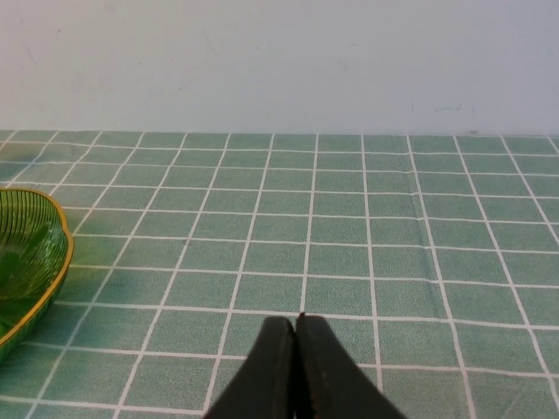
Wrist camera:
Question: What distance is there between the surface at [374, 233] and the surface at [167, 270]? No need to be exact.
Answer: The distance from the surface at [374, 233] to the surface at [167, 270] is 161 mm.

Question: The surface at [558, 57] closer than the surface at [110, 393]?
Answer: No

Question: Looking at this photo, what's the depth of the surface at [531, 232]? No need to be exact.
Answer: The depth at the surface at [531, 232] is 411 mm.

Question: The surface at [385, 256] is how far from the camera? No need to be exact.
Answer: The surface at [385, 256] sits 391 mm from the camera.

